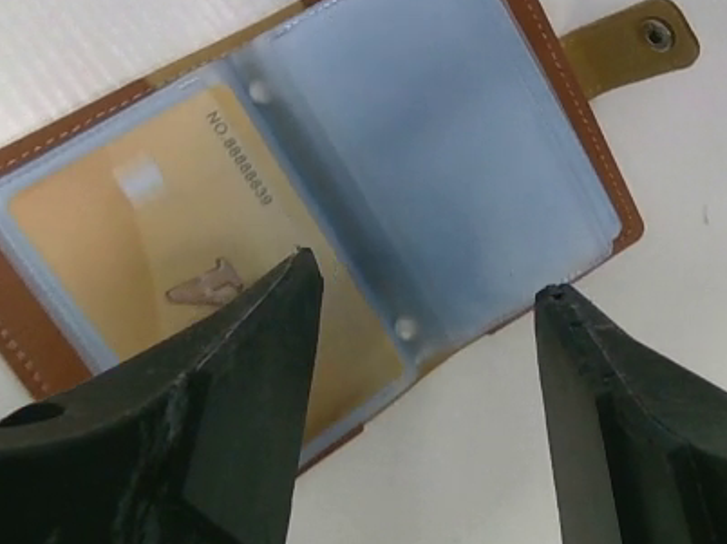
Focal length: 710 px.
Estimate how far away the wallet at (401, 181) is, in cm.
17.1
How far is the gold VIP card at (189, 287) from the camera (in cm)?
16.0
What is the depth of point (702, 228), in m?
0.242
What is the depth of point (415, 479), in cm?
20.0
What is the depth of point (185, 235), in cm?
16.4
